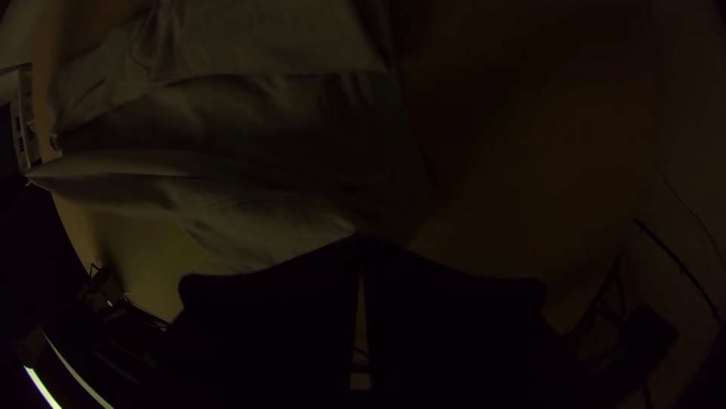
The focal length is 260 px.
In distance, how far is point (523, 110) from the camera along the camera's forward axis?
17.1 centimetres

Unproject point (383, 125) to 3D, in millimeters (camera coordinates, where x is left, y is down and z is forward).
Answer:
(-13, -30, 162)

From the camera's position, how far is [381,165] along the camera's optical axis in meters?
0.16

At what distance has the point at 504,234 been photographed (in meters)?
0.21

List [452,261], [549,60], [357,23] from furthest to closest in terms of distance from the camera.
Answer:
[452,261], [549,60], [357,23]

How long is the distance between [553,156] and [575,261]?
0.17 metres

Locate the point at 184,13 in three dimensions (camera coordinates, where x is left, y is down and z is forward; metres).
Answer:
(0.121, -0.108, 0.120)

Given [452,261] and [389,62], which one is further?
[452,261]

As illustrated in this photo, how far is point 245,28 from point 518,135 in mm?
208

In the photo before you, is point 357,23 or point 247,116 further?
point 247,116

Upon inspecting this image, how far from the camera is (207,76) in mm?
144

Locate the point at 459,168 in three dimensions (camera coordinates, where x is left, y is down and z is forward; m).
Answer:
(-0.076, -0.003, 0.193)

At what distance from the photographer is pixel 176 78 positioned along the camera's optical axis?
0.466ft

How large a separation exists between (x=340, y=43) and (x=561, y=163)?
0.682 feet

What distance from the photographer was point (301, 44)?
0.13m

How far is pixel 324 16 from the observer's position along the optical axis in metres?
0.12

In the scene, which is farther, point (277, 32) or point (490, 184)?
point (490, 184)

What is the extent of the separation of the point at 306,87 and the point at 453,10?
0.12 metres

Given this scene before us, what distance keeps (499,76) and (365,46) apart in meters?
0.10

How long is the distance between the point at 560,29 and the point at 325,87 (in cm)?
19.3

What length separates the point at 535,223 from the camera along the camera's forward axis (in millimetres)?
208

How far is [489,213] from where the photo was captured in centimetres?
20.7

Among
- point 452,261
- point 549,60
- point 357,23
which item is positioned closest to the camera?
point 357,23
